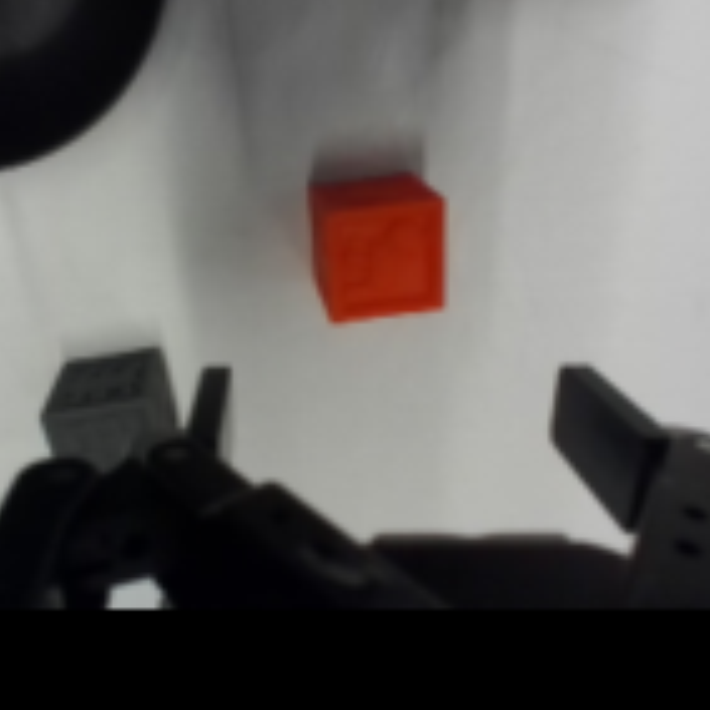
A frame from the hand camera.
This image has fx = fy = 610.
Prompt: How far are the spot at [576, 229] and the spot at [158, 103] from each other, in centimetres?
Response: 23 cm

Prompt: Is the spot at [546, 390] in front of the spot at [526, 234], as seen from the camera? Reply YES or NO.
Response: NO

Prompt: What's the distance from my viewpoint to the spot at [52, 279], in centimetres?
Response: 30 cm

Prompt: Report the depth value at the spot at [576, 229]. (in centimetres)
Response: 34 cm

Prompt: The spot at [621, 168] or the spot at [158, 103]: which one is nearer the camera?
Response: the spot at [158, 103]

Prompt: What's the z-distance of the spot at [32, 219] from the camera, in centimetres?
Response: 29 cm

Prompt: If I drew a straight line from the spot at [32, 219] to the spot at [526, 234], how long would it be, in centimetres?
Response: 26 cm

